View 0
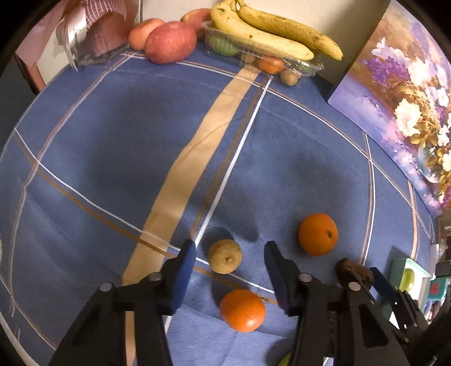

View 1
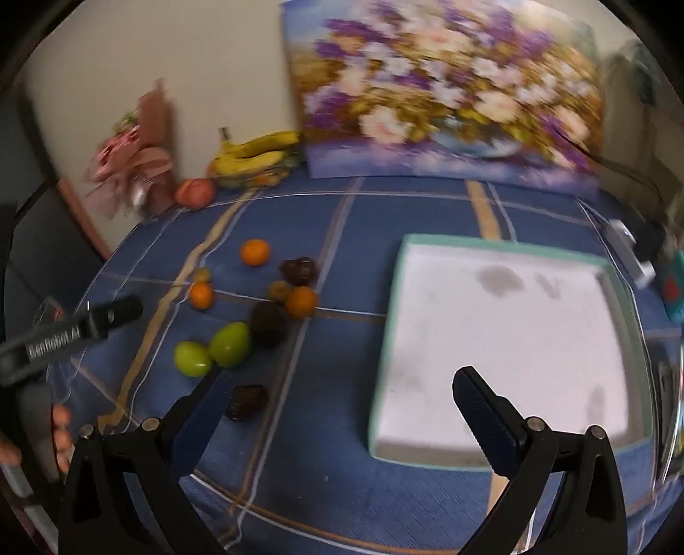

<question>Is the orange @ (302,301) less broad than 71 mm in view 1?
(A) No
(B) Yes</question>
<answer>(B)</answer>
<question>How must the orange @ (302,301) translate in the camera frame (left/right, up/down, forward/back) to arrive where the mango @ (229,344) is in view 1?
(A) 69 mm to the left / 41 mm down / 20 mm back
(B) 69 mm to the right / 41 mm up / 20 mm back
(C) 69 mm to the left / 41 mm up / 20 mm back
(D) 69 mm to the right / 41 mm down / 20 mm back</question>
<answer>(A)</answer>
